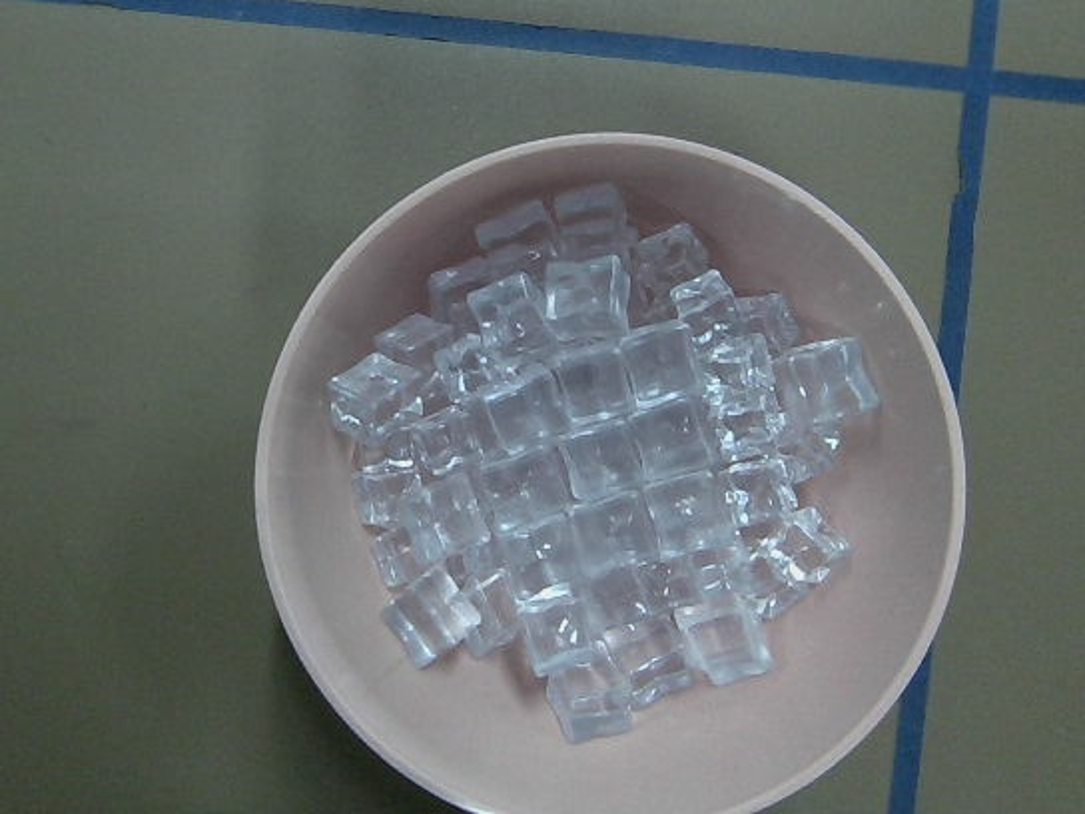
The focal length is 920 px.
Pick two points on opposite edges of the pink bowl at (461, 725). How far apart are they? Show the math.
Physical size ≈ 20.2 cm
Edges: (256, 473), (962, 473)
Size in the image = 962 - 256 = 706 px
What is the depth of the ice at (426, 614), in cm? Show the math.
Physical size ≈ 2.6 cm
Edges: (405, 587), (454, 648)
Size in the image = sqrt((454 - 405)^2 + (648 - 587)^2) = 78 px
Distance = focal length * physical size / size in the image = 920 * 2.6 / 78 = 30.7 cm
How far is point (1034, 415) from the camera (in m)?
0.354
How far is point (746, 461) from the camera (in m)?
0.306
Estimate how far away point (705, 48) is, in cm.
36.0
